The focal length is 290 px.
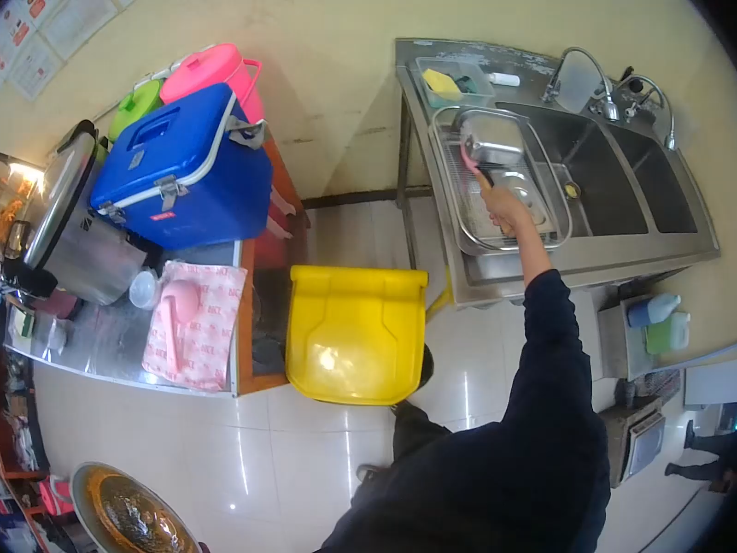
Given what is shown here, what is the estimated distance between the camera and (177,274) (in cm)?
57.2

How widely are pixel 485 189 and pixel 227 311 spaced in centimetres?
55.4

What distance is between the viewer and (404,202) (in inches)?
52.93

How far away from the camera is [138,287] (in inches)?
20.63

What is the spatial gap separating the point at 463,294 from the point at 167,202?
52.0 cm

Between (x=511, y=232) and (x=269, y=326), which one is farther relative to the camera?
(x=269, y=326)

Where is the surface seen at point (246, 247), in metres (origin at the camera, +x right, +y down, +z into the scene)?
(-0.281, -0.066, 0.612)

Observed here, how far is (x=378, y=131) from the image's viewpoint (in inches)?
40.14

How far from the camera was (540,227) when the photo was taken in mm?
523

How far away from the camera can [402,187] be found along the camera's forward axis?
50.67 inches

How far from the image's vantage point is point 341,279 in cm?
81.0

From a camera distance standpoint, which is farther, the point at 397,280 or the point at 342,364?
the point at 397,280

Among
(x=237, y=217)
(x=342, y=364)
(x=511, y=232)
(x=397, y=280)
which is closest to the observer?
(x=511, y=232)

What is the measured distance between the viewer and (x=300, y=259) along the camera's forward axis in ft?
4.347

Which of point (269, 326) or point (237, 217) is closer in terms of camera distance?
point (237, 217)

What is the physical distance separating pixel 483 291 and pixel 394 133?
0.804 metres

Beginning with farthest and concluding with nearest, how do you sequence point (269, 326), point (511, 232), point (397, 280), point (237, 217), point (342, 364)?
point (269, 326), point (397, 280), point (342, 364), point (237, 217), point (511, 232)

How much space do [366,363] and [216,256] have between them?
47.0 centimetres

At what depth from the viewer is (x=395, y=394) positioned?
0.730 metres

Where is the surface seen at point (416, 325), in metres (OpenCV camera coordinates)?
(0.129, 0.131, 0.755)

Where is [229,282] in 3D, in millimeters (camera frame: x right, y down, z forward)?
(-290, 13, 545)

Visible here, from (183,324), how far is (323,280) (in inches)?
16.01

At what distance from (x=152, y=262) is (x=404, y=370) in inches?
30.12
